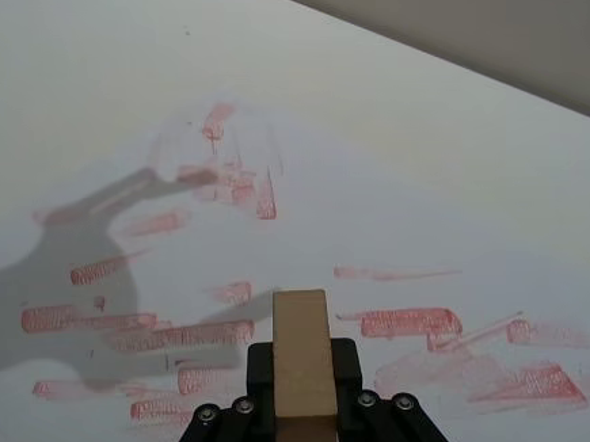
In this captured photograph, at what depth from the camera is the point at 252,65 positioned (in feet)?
1.192

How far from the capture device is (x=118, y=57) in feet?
1.188

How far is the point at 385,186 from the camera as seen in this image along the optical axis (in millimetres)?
295

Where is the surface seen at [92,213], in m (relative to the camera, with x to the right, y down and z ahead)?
(-0.105, -0.004, 0.275)

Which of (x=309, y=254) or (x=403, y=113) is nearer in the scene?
(x=309, y=254)

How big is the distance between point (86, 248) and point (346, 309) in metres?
0.131

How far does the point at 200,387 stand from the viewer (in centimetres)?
21.9

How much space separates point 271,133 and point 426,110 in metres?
0.102

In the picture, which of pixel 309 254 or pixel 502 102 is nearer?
pixel 309 254

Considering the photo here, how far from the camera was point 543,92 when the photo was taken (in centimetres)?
35.0

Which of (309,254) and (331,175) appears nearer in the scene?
(309,254)

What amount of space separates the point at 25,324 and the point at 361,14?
0.310m

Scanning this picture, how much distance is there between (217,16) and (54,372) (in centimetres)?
28.7

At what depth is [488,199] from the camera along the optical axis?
29.4 cm

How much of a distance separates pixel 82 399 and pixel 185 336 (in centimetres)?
4.8

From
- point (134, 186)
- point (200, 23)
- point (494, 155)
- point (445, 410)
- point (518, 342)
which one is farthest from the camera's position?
point (200, 23)

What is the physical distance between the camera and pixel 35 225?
0.271 m

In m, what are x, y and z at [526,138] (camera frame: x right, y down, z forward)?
(0.143, -0.051, 0.329)

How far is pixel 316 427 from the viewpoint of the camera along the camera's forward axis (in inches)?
5.74

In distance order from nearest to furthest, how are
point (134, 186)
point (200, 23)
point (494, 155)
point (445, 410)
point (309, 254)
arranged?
point (445, 410) → point (309, 254) → point (134, 186) → point (494, 155) → point (200, 23)

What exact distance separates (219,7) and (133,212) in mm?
214

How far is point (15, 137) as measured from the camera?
0.311 m

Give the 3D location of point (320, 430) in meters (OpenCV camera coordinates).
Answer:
(0.007, 0.058, 0.146)
